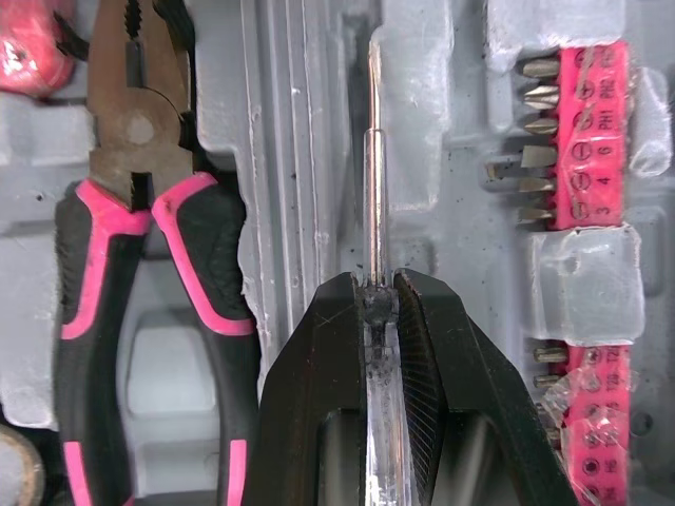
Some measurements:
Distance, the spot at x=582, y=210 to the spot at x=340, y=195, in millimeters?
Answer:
64
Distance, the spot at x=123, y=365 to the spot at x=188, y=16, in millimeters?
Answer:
97
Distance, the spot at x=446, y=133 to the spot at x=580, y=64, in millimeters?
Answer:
38
